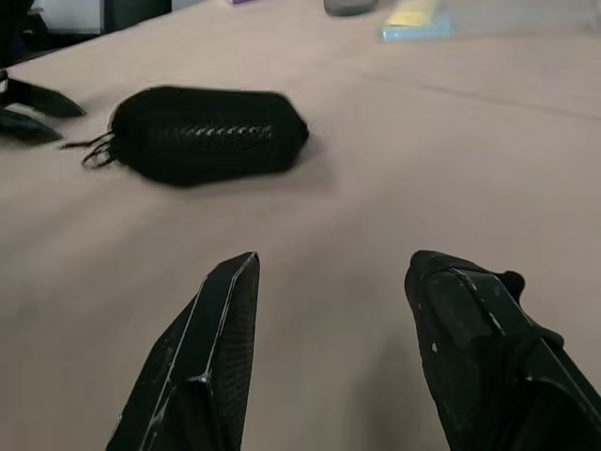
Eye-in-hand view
A string stretched from the pouch at pixel (208, 132) to the surface at (93, 182) would measure 10 cm.
Measured from the camera, the farther of the surface at (438, 291) and the pouch at pixel (208, 132) is the pouch at pixel (208, 132).
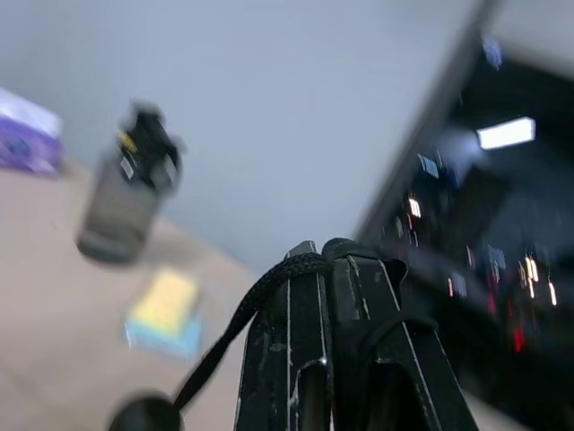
A string stretched from the surface at (295, 335) to the surface at (179, 311) would measure 37 cm.
Measured from the camera, the farther of the surface at (179, 311) and the surface at (351, 321) is the surface at (179, 311).
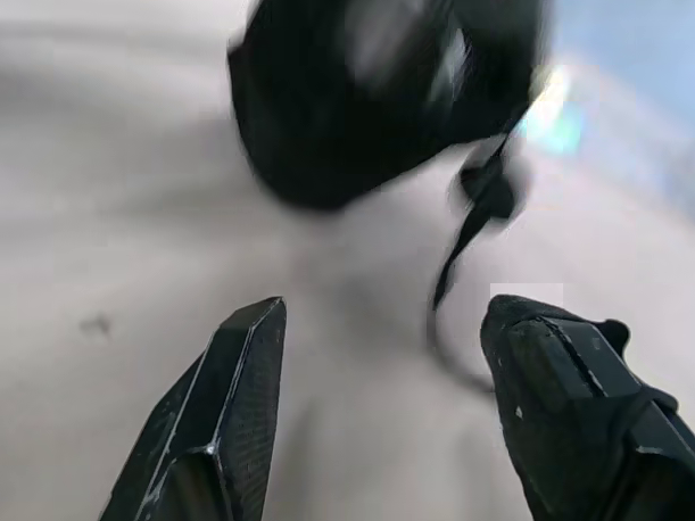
A string stretched from the surface at (233, 316) to the surface at (205, 422) would measure 3 cm.
Measured from the camera, the farther of the surface at (420, 374) and the surface at (571, 323) is the surface at (420, 374).
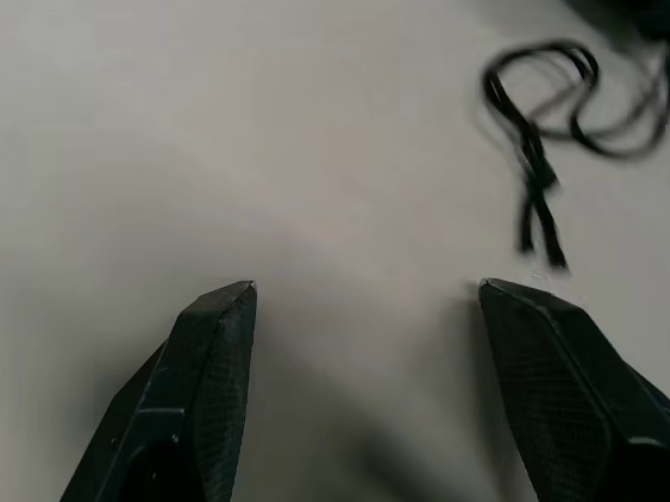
A string stretched from the surface at (419, 500) to the surface at (502, 93) would measure 11 cm.
